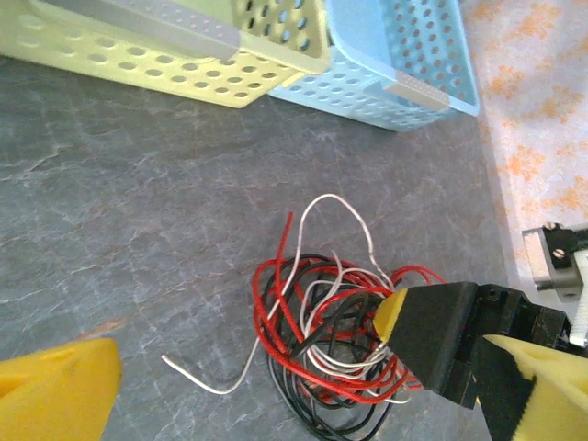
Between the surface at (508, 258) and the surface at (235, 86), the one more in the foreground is the surface at (235, 86).
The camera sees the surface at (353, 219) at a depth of 32.7 cm.
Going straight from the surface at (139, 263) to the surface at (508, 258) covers 57.0 cm.
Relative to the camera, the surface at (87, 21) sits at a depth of 14.5 cm.
